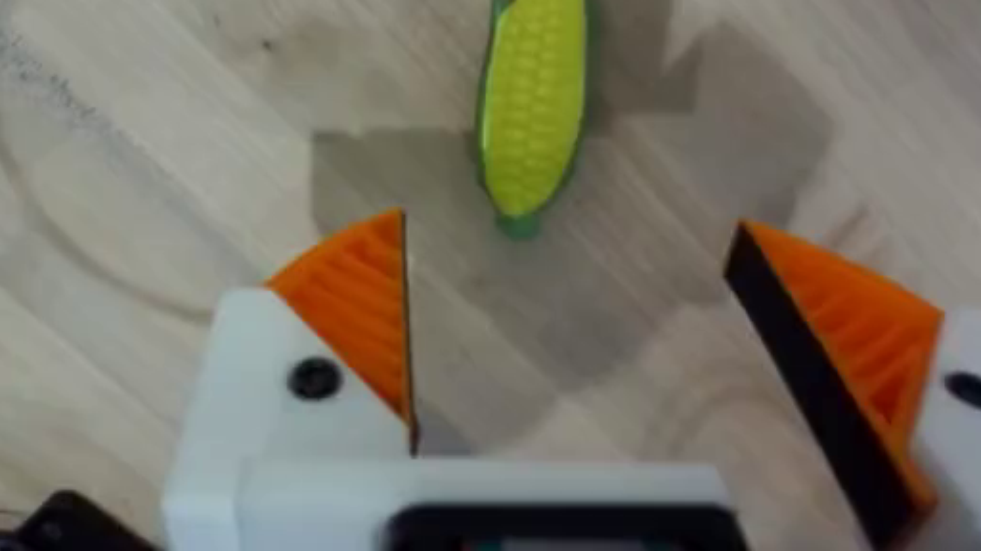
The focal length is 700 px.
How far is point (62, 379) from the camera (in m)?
0.306
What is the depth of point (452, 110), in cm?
26.1
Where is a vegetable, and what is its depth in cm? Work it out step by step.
Position in the image: (534, 90)
Edge pixels: (479, 93), (586, 98)
Apparent size = √((586 − 479)² + (98 − 93)²) = 107 px
Actual size ≈ 3.6 cm
Depth = focal length × actual size ÷ apparent size = 700 × 3.6 ÷ 107 = 23.6 cm
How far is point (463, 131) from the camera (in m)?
0.263
